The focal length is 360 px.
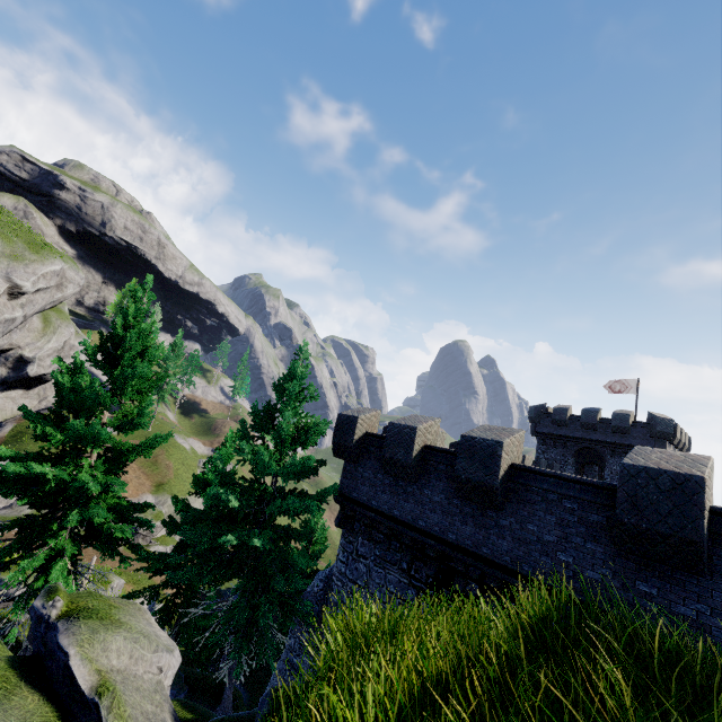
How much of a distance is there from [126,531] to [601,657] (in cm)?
1231

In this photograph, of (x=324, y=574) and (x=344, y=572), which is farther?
(x=324, y=574)

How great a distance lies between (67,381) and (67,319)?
49.1 metres

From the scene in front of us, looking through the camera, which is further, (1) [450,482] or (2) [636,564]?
(1) [450,482]

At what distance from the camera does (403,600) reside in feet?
38.4

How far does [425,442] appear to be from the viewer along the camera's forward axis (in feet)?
40.3

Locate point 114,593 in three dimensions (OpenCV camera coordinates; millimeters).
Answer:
(-16846, 15921, 24672)

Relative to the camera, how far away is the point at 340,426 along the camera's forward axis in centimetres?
1489

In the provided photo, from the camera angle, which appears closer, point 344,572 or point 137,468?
point 344,572

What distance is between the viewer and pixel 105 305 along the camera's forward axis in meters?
73.5

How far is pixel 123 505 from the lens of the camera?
1262 cm

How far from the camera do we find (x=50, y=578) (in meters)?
9.49

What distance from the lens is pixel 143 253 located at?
73000 mm

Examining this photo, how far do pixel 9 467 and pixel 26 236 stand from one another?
39324 millimetres

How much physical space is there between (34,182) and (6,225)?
41.2 m

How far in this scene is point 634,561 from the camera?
755cm

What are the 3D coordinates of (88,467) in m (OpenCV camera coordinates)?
(-8.67, 3.39, 11.49)

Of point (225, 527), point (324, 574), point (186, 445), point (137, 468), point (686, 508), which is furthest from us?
point (186, 445)

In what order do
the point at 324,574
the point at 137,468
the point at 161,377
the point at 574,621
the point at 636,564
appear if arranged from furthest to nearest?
the point at 137,468
the point at 324,574
the point at 161,377
the point at 636,564
the point at 574,621

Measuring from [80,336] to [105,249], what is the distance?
91.2 ft

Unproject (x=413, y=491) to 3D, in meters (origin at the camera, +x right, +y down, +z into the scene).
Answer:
(1.75, 4.34, 12.02)

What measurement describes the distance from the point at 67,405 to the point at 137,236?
246 ft

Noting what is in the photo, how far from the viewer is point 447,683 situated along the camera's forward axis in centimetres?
285
